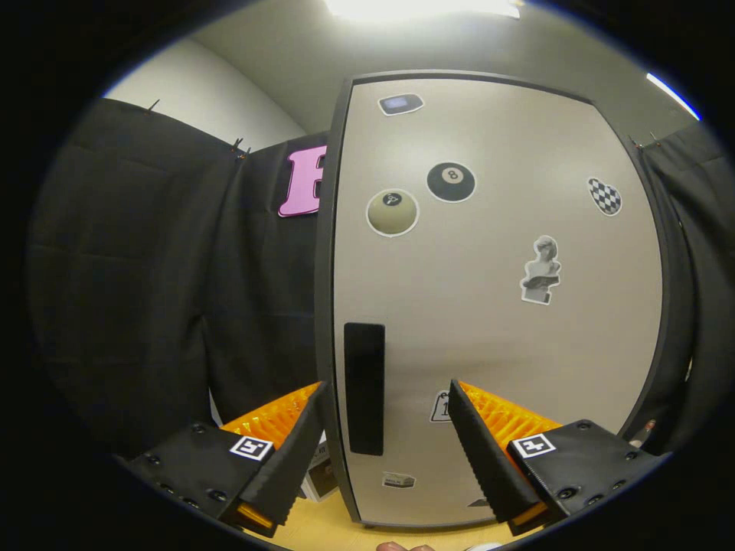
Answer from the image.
Q: How far would I have to move to get from the closed cabinet door near (494, 306) to the spot at (293, 123) in a straight line?
[A] 1473 mm
[B] 2753 mm
A: B
Q: How far would I have to move to get from the black handle near (364, 389) to the spot at (232, 249) in a straight line?
[A] 1240 mm
[B] 709 mm
A: B
Q: How far would I have to move to get from the spot at (279, 279) to the spot at (557, 411) in a straight line?
[A] 241 mm
[B] 412 mm
[C] 1204 mm
[D] 704 mm
A: D
Q: How far would I have to move to get from the spot at (351, 458) to the spot at (348, 104) in a straight line?
[A] 948 mm
[B] 448 mm
A: B
Q: hey which is further back, the spot at (279, 279) or the closed cabinet door near (494, 306)
[A] the closed cabinet door near (494, 306)
[B] the spot at (279, 279)
A: B
Q: i need the depth for the black handle near (364, 389)
[A] 646 mm
[B] 346 mm
[C] 1205 mm
[D] 185 mm
A: D
Q: Work out which of the spot at (232, 249) and the spot at (321, 319) is closer to the camera.
[A] the spot at (232, 249)
[B] the spot at (321, 319)
A: B
Q: Depth of the spot at (557, 411) from the viewer?
[A] 420 mm
[B] 248 mm
[C] 87 mm
[D] 147 mm
A: D
